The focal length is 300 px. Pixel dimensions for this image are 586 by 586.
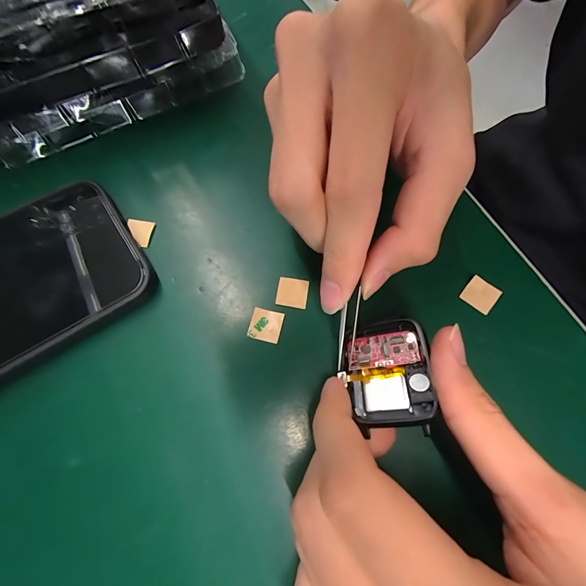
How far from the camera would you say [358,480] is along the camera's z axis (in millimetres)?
79

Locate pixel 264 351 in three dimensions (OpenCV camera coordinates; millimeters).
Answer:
(-22, 46, 231)

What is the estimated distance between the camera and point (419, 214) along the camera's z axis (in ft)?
0.381

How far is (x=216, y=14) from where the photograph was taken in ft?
0.513

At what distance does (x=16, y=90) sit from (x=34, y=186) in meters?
0.054

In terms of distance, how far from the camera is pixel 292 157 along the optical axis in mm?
106

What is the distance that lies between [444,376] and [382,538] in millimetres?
56

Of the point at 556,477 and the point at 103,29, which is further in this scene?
the point at 103,29

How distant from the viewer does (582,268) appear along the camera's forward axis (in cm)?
26.8

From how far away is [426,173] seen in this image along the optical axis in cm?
11.6

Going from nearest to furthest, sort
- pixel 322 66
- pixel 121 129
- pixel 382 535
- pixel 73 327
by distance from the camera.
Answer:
pixel 382 535
pixel 322 66
pixel 73 327
pixel 121 129

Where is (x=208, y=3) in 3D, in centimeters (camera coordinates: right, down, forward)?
(-4.4, -15.2, 15.6)

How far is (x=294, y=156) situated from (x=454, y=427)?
109 millimetres

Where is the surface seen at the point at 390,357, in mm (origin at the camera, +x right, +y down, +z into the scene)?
(42, 28, 126)

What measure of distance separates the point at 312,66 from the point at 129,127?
14.0cm

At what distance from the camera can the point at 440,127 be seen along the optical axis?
0.114 meters

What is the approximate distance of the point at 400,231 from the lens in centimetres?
11.8

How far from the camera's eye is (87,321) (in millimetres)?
134

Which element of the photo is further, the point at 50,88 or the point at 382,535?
the point at 50,88

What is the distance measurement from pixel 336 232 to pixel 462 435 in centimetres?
8.2

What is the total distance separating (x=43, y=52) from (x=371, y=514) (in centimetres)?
23.3

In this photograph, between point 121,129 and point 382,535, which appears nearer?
point 382,535

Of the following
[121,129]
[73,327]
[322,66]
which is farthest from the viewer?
[121,129]
